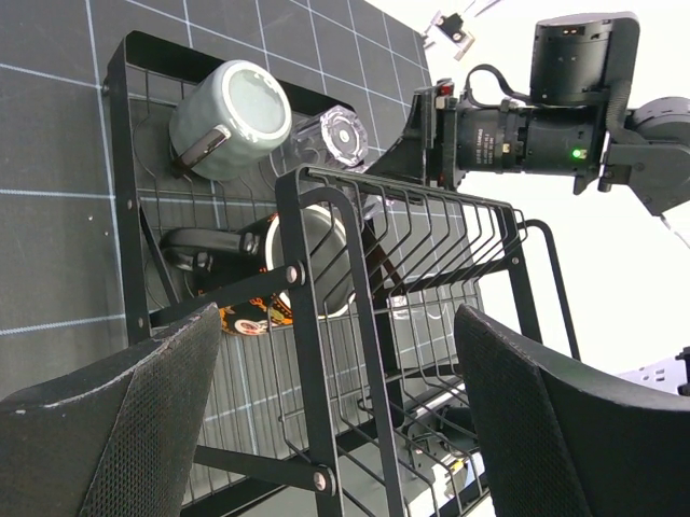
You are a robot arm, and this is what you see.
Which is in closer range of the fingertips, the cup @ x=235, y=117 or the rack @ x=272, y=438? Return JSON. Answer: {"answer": "cup"}
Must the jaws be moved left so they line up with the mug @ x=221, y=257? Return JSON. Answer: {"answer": true}
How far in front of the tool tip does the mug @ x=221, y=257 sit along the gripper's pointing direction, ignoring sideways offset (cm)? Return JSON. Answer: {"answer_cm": 14.7}
